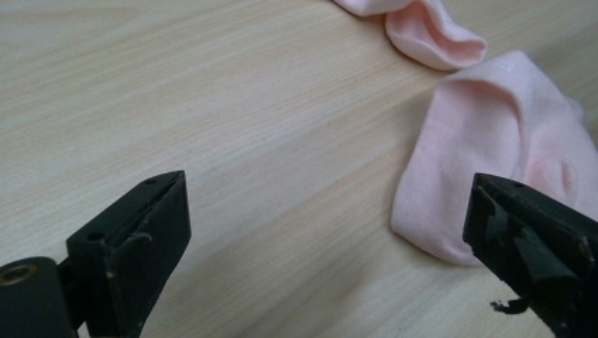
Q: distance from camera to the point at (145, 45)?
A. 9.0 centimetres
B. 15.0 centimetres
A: B
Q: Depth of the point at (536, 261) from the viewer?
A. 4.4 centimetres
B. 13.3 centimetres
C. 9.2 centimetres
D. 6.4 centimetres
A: D
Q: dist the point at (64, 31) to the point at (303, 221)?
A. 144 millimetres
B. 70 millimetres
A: A
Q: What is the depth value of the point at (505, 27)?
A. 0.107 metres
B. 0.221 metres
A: B
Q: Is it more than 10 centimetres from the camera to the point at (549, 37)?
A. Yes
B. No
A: A
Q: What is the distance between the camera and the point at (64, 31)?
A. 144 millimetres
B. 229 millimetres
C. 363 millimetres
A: A
